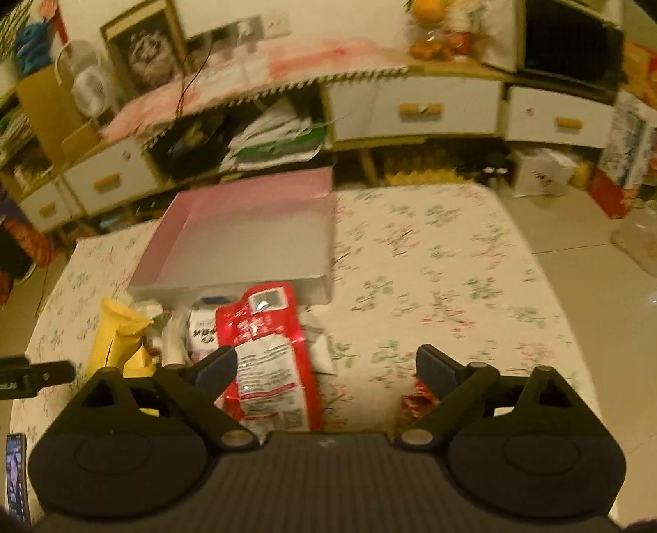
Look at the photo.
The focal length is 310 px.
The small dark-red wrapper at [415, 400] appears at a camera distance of 21.4 centimeters.
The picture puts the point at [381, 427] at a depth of 23.2 centimeters.
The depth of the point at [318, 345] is 26.4 centimeters.
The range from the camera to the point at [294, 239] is 39.3 centimeters.
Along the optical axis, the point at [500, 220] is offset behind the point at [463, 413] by 30.1 centimeters.
